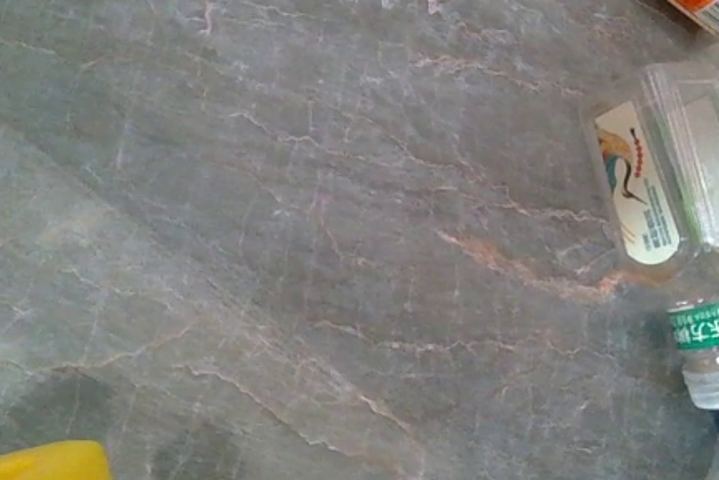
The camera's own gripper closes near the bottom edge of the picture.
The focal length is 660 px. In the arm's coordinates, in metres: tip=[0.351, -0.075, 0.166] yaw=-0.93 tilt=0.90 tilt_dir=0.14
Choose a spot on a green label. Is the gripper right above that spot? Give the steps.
Green label: at (714, 324)
Where the gripper would land: (200, 439)
Offset right in the image: about 0.213 m
Offset up in the image: about 0.047 m
Image right, in the arm's axes = (cos(yaw), sin(yaw)) = (cos(-0.93), sin(-0.93)) = (0.598, -0.802)
Image up, in the arm's axes = (-sin(yaw), cos(yaw)) = (0.802, 0.598)
Move = offset right * image right + offset up * image up = 0.213 * (0.598, -0.802) + 0.047 * (0.802, 0.598) = (0.165, -0.143) m
Target = tip + move = (0.351, -0.075) + (0.165, -0.143) = (0.516, -0.218) m
Length of the move = sqrt(0.165^2 + (-0.143)^2) = 0.218 m
Lined up (within 0.02 m)? 0.218 >= 0.02, so no
